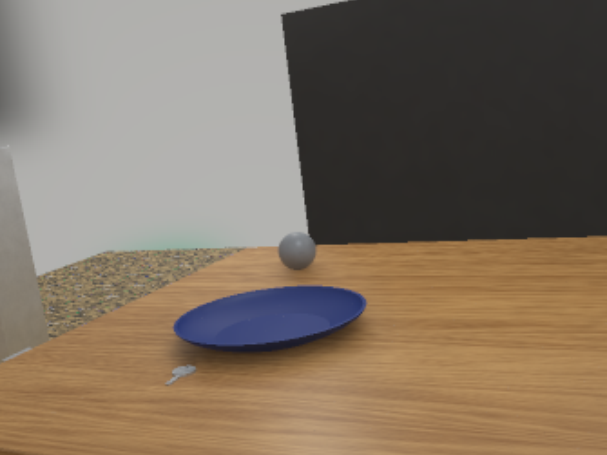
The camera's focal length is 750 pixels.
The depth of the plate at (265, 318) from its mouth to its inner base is 26 mm.
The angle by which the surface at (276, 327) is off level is 0°.
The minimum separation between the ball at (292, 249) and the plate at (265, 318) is 190 mm.
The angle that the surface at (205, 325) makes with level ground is 25°.
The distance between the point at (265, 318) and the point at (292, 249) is 260 mm.
